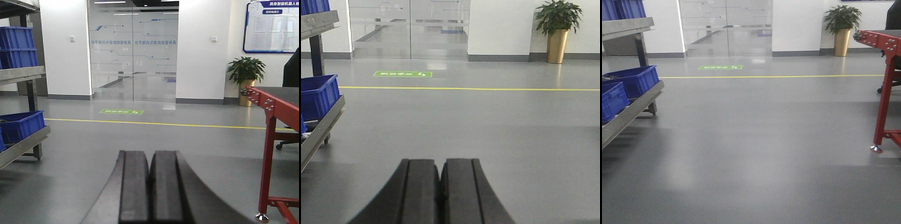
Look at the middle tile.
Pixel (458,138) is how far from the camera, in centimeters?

Around 220.8 cm.

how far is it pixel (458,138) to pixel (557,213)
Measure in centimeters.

Around 88.0 cm.

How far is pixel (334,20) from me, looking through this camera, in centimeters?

Around 169.2 cm.

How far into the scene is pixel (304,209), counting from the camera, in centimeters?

Around 145.6 cm.

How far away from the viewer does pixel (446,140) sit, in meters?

Around 2.181 m.

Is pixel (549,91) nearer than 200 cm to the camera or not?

Nope.

